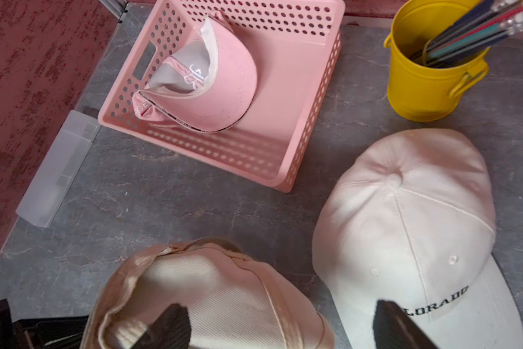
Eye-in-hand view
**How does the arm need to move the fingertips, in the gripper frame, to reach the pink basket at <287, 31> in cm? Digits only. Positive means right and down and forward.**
[1.2, -5.6, 43.9]

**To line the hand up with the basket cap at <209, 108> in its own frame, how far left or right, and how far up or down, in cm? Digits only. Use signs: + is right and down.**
[-11.5, 4.7]

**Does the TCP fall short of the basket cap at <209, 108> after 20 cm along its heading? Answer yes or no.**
yes

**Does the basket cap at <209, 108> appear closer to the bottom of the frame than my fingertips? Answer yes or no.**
no

